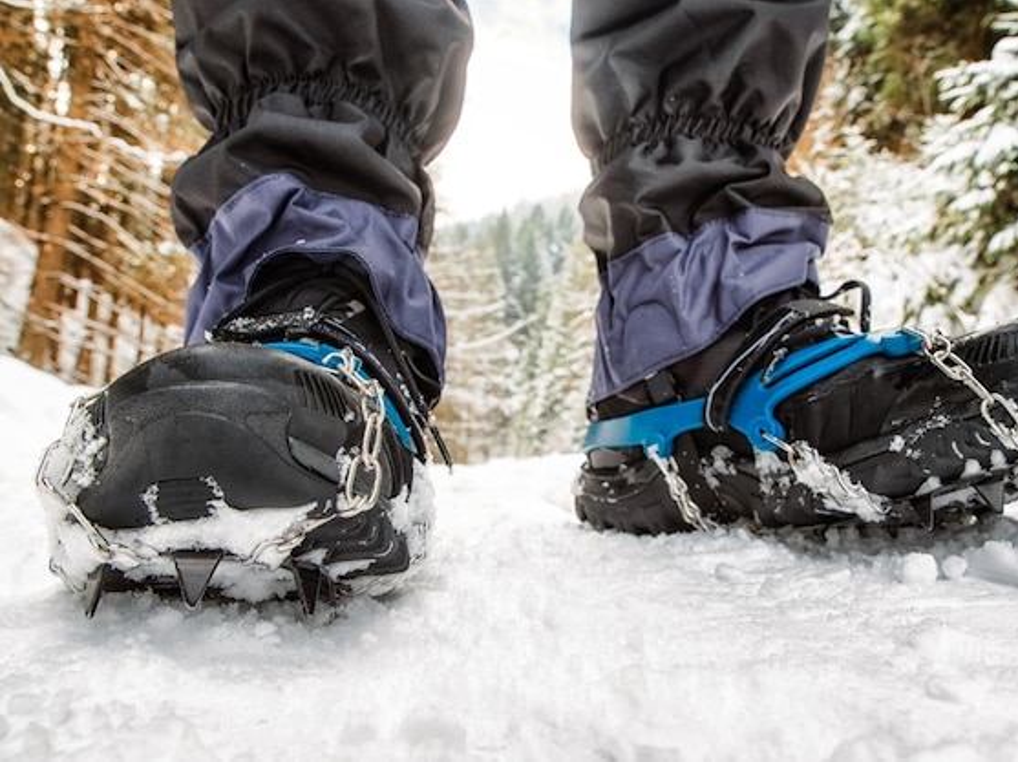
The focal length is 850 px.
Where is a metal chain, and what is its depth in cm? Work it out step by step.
Pixel: (296, 529)
Endpoints: (84, 532), (384, 441)
Apparent size = √((384 − 84)² + (532 − 441)²) = 313 px
Real size ≈ 10.8 cm
Distance from the camera = focal length × real size / apparent size = 850 × 10.8 / 313 = 29.3 cm
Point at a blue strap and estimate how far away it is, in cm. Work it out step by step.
Pixel: (750, 397)
Endpoints: (585, 448), (918, 338)
Apparent size = √((918 − 585)² + (448 − 338)²) = 351 px
Real size ≈ 17.8 cm
Distance from the camera = focal length × real size / apparent size = 850 × 17.8 / 351 = 43.1 cm
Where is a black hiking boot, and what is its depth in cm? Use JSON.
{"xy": [847, 424], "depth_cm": 40.0}
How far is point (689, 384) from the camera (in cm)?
49.1
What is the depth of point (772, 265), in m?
0.49
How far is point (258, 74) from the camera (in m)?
0.44
